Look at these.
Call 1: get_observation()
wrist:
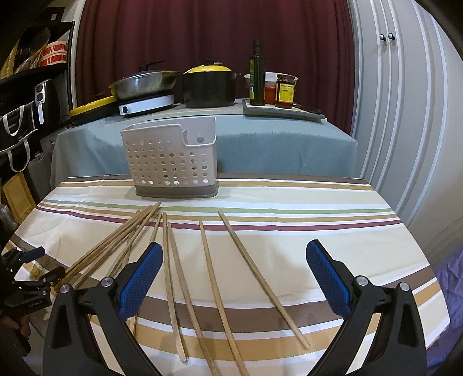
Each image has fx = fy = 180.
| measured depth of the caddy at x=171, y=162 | 12 inches. |
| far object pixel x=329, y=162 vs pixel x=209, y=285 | Pixel x=329, y=162. |
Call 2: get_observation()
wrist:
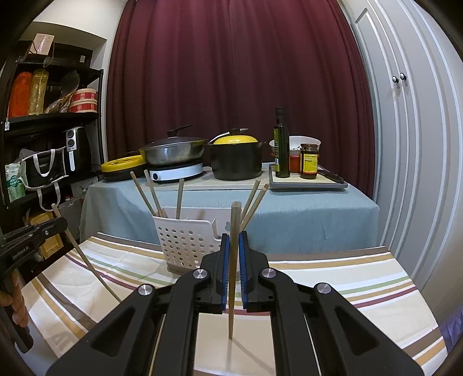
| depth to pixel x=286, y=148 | 24 inches. |
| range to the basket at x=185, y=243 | 13 inches. |
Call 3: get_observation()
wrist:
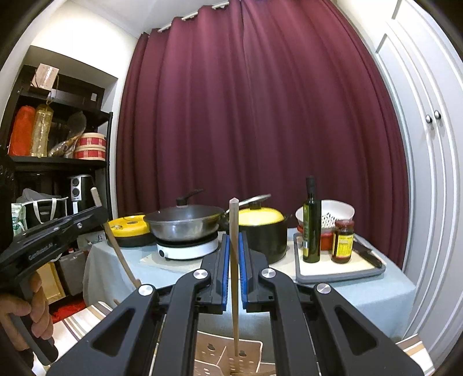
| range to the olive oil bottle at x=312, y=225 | 19 inches. |
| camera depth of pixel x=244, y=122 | 36 inches. |
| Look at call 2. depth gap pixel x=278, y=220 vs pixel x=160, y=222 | 7 inches. |
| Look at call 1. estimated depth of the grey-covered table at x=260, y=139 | 19 inches. |
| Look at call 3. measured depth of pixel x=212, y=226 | 25 inches. |
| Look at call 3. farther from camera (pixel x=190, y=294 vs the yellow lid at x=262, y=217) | The yellow lid at x=262, y=217. |
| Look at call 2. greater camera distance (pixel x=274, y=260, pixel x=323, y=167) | Pixel x=323, y=167. |
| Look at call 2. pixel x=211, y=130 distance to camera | 41 inches. |
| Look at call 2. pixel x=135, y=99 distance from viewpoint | 39 inches. |
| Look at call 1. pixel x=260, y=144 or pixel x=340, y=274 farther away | Pixel x=260, y=144. |
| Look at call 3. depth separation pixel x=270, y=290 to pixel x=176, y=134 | 37 inches. |
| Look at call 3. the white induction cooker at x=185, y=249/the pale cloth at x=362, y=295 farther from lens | The white induction cooker. |
